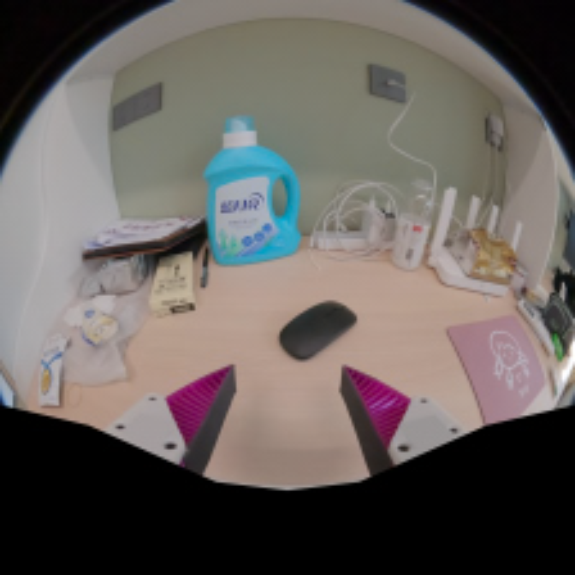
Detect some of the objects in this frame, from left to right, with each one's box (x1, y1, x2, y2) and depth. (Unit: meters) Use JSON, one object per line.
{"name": "clear plastic bag", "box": [80, 254, 151, 298], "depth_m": 0.326}
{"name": "stack of books", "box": [82, 216, 205, 259], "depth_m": 0.394}
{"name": "beige box", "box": [149, 252, 195, 316], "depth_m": 0.322}
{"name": "blue detergent bottle", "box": [203, 116, 300, 264], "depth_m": 0.383}
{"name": "black computer mouse", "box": [280, 300, 357, 359], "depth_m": 0.273}
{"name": "white power strip", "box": [311, 231, 370, 252], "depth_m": 0.461}
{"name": "white wifi router", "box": [429, 187, 521, 298], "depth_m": 0.380}

